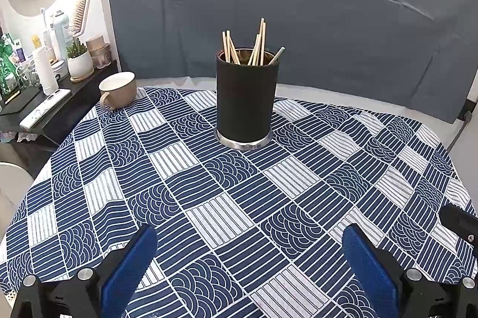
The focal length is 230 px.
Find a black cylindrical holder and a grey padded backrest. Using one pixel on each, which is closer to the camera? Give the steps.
Black cylindrical holder: at (246, 88), depth ≈ 34.9 cm
Grey padded backrest: at (378, 9), depth ≈ 40.8 cm
Depths: 34.9 < 40.8
Closer to the camera: black cylindrical holder
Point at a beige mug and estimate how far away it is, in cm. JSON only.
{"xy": [119, 88], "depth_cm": 46.2}
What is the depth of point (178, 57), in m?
0.580
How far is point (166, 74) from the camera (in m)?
0.622
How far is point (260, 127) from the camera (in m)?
0.415
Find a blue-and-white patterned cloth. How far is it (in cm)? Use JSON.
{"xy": [248, 263], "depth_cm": 28.0}
